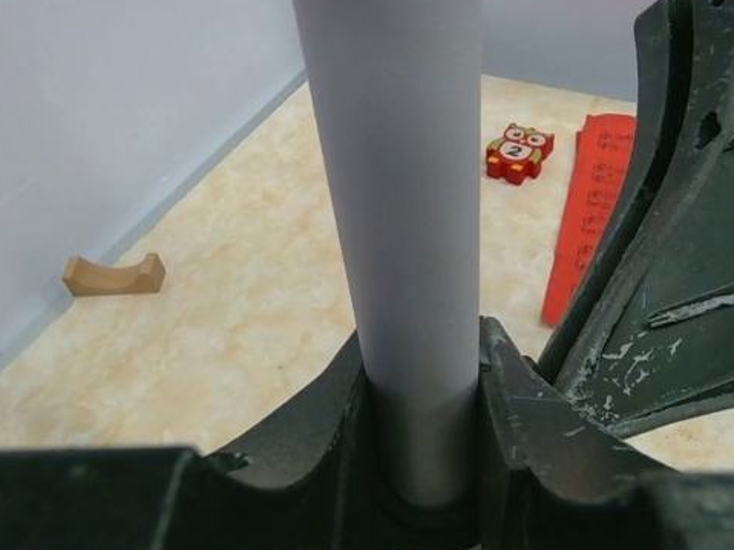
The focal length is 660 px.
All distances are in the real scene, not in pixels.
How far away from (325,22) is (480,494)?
0.093m

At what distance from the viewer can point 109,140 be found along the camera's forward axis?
0.616 metres

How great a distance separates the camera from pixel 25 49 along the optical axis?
524 mm

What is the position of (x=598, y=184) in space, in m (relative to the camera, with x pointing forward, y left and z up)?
(0.603, -0.218, 0.085)

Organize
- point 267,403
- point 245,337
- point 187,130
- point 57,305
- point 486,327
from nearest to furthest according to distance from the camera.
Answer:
point 486,327 → point 267,403 → point 245,337 → point 57,305 → point 187,130

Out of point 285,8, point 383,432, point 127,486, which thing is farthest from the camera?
point 285,8

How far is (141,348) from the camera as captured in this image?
54.4cm

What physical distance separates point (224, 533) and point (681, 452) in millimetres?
448

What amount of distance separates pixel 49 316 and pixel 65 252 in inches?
2.39

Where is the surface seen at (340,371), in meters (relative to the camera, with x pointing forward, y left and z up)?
(0.113, 0.004, -0.016)

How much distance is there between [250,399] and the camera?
0.498 m

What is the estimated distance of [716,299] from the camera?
14.3cm

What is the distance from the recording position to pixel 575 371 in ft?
0.490

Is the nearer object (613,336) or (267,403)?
(613,336)

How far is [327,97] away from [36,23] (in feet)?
1.785

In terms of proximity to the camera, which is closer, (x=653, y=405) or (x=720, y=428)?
(x=653, y=405)

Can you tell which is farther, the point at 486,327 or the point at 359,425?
the point at 486,327

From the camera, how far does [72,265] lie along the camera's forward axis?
58.3 cm

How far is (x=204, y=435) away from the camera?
0.482 m

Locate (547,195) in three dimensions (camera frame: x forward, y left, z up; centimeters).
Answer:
(60.5, -17.0, 7.5)

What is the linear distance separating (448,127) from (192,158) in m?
0.670

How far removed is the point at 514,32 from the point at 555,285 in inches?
14.98

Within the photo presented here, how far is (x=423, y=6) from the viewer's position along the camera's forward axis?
0.205 feet
